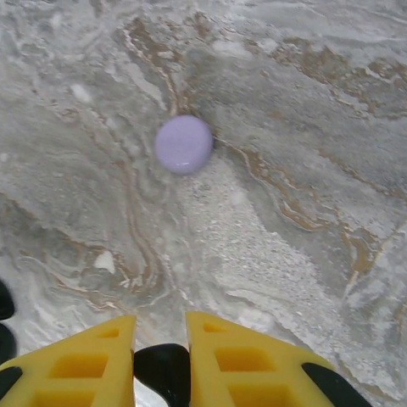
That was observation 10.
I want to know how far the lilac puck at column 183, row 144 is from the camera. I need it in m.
From where the picture was taken, the lilac puck at column 183, row 144 is about 0.271 m away.
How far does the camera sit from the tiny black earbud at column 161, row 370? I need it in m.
From where the picture was taken, the tiny black earbud at column 161, row 370 is about 0.092 m away.
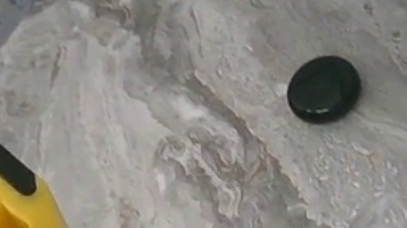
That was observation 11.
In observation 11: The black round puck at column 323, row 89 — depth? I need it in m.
Relative to the camera, the black round puck at column 323, row 89 sits at a depth of 0.416 m.
